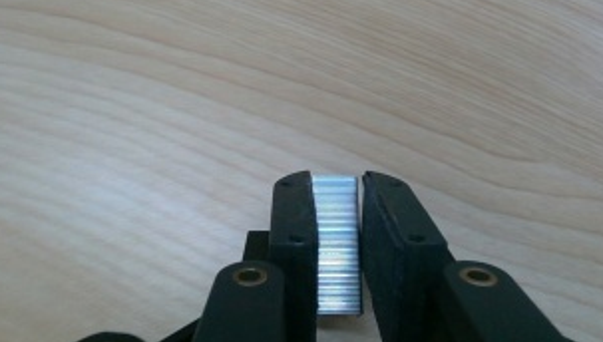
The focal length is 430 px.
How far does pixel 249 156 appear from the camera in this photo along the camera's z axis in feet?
0.442

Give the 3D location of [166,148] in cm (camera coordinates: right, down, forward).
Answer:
(-4.3, -0.7, 13.7)

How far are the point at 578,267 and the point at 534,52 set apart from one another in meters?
0.074

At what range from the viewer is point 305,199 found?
9.0 cm

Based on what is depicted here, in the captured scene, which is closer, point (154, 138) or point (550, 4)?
point (154, 138)

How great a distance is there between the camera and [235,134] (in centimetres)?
13.8

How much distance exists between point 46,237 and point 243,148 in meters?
0.063

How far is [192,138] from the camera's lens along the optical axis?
13.8 cm

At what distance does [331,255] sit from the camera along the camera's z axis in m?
0.096

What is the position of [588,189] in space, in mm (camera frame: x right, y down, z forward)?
(85, 6, 127)

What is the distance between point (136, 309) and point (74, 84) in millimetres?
82

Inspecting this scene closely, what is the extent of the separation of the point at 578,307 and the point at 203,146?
0.115 meters

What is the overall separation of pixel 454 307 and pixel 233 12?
13.2 centimetres

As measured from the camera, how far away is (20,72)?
151 mm

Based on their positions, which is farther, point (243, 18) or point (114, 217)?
point (243, 18)

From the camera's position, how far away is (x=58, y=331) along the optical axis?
114 millimetres

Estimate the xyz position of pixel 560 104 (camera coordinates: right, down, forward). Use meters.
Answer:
(0.084, -0.022, 0.140)

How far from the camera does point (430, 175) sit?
130mm

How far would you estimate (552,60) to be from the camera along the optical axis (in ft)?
0.484

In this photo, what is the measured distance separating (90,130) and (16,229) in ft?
0.122

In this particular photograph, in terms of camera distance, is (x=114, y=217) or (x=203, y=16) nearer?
(x=114, y=217)
